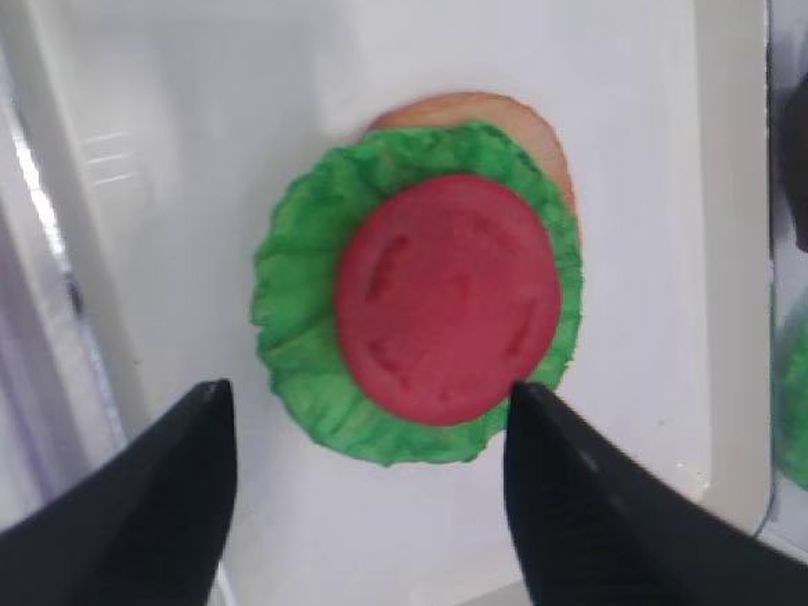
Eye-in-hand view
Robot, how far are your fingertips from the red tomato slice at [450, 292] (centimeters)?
9
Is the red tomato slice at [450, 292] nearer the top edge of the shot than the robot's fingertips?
yes
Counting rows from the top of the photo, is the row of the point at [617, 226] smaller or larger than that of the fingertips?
smaller
